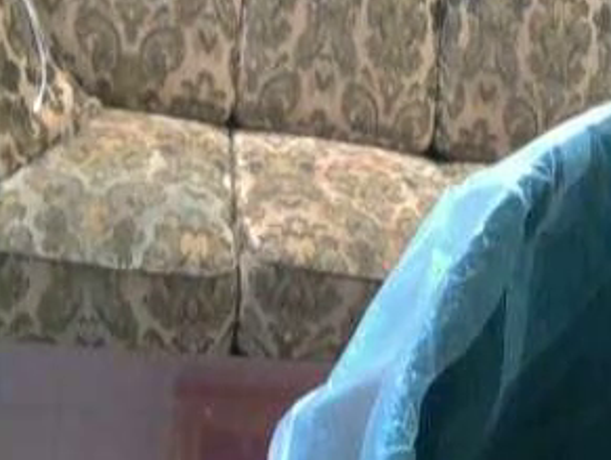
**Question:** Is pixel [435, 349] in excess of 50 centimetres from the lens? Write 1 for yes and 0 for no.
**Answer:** 0

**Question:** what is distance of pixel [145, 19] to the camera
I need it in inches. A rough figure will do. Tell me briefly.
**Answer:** The camera sees pixel [145, 19] at a depth of 65 inches.

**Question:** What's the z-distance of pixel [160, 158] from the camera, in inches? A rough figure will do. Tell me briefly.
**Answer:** Pixel [160, 158] appears at a camera distance of 58 inches.

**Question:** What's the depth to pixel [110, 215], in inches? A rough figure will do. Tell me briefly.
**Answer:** Pixel [110, 215] sits 49 inches from the camera.

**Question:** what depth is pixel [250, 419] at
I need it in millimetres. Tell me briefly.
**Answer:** The range from the camera to pixel [250, 419] is 768 millimetres.

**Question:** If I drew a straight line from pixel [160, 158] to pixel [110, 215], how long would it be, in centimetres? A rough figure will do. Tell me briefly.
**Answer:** Pixel [160, 158] and pixel [110, 215] are 26 centimetres apart.

